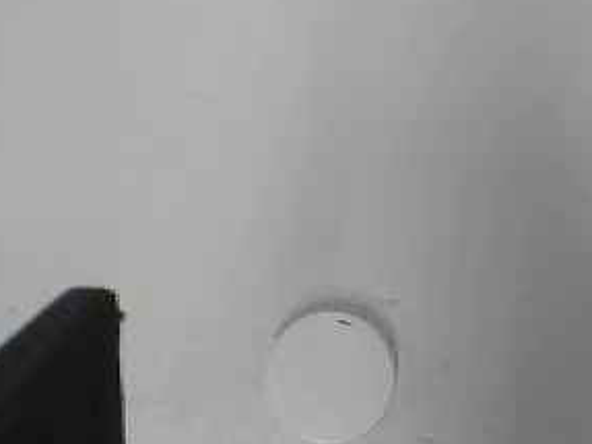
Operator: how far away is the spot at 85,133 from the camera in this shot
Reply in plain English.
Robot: The z-distance from the camera to the spot at 85,133 is 320 mm.
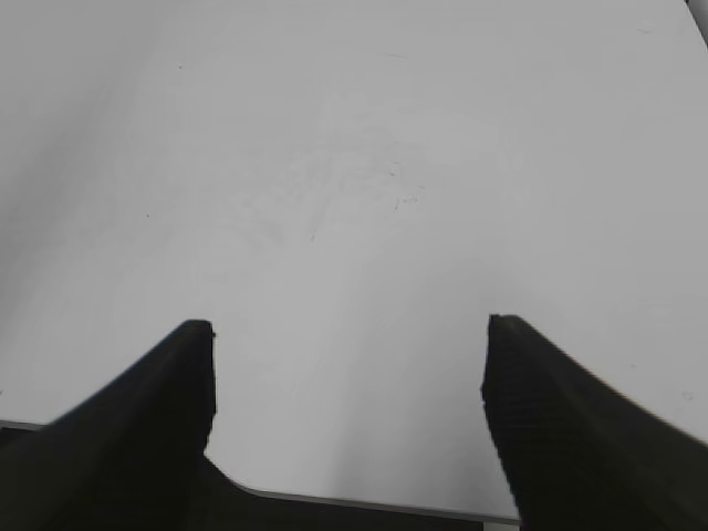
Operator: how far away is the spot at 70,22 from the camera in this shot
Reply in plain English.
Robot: The z-distance from the camera to the spot at 70,22 is 617 mm.
